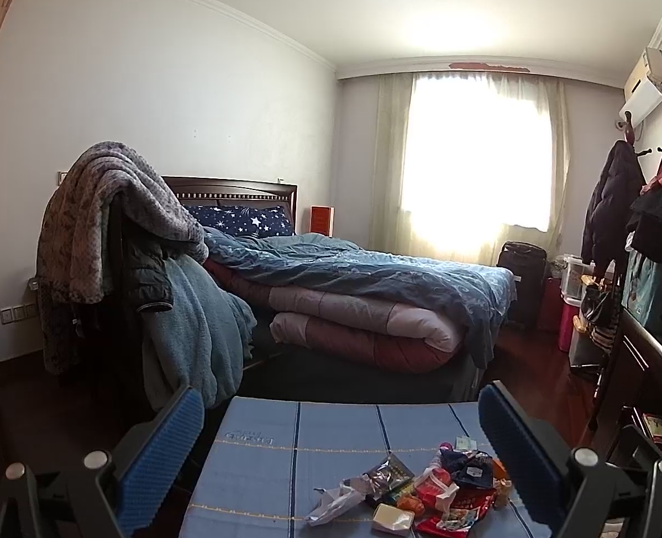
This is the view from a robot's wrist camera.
Checking: how far is pixel (x=246, y=225) from my camera right now, in centimetres? Digits only. 233
Next: pixel (x=262, y=199) or pixel (x=154, y=435), which is closer to the camera? pixel (x=154, y=435)
Estimate the camera's range to pixel (x=449, y=222). Measure in centimetres. Digits only. 321
How much more distant than pixel (x=484, y=480) is pixel (x=129, y=110), in centimetres? Digits only. 136
How far apart are pixel (x=176, y=364) and pixel (x=262, y=199) in real space, point to point, in centimetres? Digits only. 240
How far off is pixel (x=129, y=110) from pixel (x=484, y=480), in centimetres? Digits only. 246
From this vantage point, how far off is pixel (x=176, y=364), in centimetres? Digits only. 68
Straight-line distance, pixel (x=449, y=222) to pixel (x=246, y=225), in centimetres? Digits only. 198
